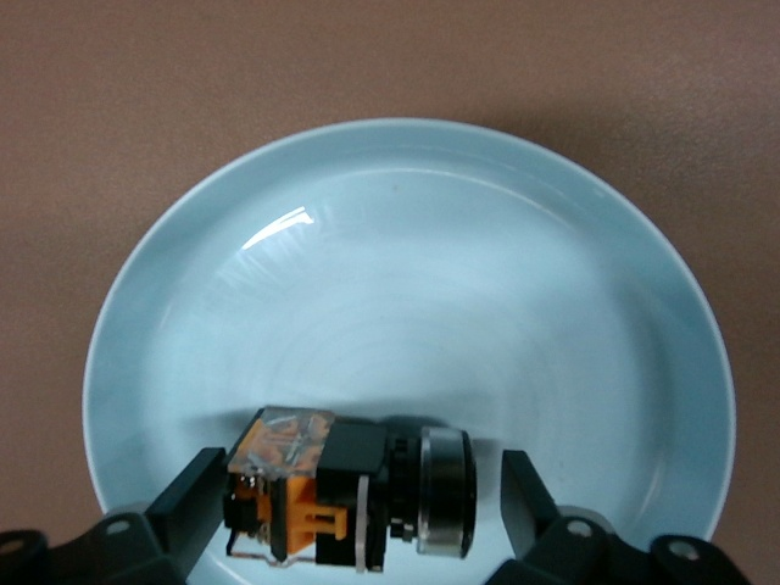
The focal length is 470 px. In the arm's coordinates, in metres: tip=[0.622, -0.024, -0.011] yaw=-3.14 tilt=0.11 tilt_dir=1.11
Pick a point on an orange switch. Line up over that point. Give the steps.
Orange switch: pixel (347, 495)
Where the gripper would land: (364, 476)
Offset right in the picture ≈ 0.001 m
Offset up in the picture ≈ 0.020 m (measured in the arm's xy plane; from this camera angle, the point appears below the landing spot)
Picture right, in the arm's axes = (cos(yaw), sin(yaw)) = (cos(-3.14), sin(-3.14)) = (-1.000, -0.002)
Picture up, in the arm's axes = (-sin(yaw), cos(yaw)) = (0.002, -1.000)
Move = offset right × picture right + offset up × picture up = 0.001 × (-1.000, -0.002) + 0.020 × (0.002, -1.000) = (-0.001, -0.020) m
Target = tip + move = (0.622, -0.024) + (-0.001, -0.020) = (0.621, -0.044) m
Distance to move = √((-0.001)² + (-0.020)²) = 0.02002 m
Lined up before moving (within 0.02 m)? 0.02002 ≥ 0.02, so no
